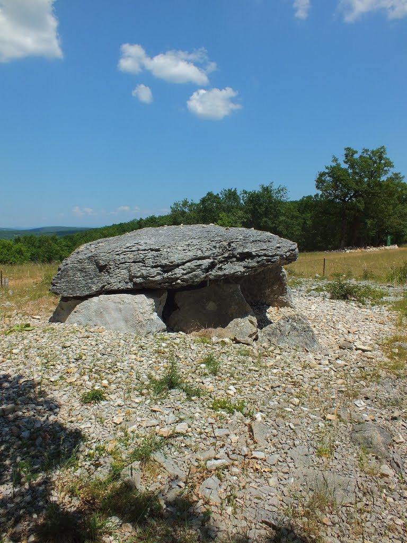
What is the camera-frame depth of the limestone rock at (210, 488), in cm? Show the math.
Edge pixels: (213, 475), (213, 504)
True size across the view ≈ 36.7 cm
Size in the image = 504 − 475 = 29 px
Focal length ≈ 340 px
Distance = focal length × true size ÷ size in the image = 340 × 36.7 ÷ 29 = 430.3 cm
